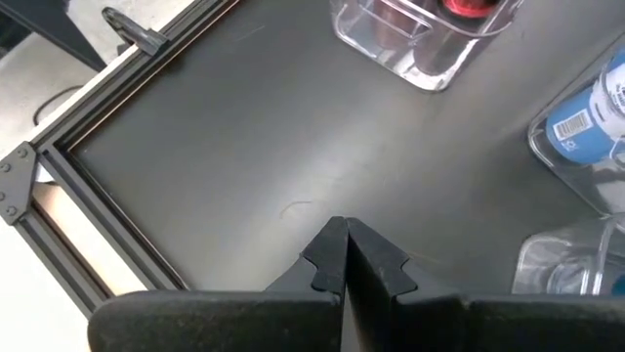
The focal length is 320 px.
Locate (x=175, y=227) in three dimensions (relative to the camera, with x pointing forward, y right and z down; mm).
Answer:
(311, -138, 48)

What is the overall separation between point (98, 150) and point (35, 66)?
140.1 cm

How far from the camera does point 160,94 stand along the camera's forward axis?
344mm

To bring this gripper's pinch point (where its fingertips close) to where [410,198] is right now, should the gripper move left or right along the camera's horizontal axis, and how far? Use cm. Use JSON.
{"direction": "right", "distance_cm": 8.2}

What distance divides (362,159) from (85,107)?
0.948ft

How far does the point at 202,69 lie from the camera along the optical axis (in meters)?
0.349

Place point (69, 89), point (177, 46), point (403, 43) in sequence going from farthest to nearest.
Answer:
point (69, 89), point (177, 46), point (403, 43)

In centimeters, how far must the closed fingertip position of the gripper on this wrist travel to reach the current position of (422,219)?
21.4

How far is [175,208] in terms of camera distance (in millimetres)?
315

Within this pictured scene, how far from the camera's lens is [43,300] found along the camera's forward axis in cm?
28.6

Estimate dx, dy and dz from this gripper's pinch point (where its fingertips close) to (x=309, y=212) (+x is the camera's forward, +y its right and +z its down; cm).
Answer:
(19.9, -1.6, 1.4)

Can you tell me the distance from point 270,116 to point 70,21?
54.09 inches

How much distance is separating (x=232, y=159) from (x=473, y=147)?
0.796ft

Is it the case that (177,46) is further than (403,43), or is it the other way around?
(177,46)

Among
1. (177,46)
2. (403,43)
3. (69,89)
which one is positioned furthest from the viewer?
(69,89)

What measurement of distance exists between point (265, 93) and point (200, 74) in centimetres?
7.7

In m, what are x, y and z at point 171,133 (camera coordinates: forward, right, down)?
(0.333, -0.152, -0.048)

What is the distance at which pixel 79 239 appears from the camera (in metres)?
0.300

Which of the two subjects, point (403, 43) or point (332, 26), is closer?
point (403, 43)

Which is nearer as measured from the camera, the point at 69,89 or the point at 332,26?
the point at 332,26

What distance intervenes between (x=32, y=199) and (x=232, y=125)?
205 mm

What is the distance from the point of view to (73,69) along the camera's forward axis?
1281 mm

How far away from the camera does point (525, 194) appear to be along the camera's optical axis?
0.991 ft

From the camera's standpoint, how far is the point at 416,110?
0.326m

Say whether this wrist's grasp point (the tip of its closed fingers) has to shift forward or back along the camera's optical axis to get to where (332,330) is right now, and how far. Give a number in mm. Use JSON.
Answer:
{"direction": "back", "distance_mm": 74}

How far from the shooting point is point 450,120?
32.2 cm

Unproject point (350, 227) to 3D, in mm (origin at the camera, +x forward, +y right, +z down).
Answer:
(96, 10, 15)
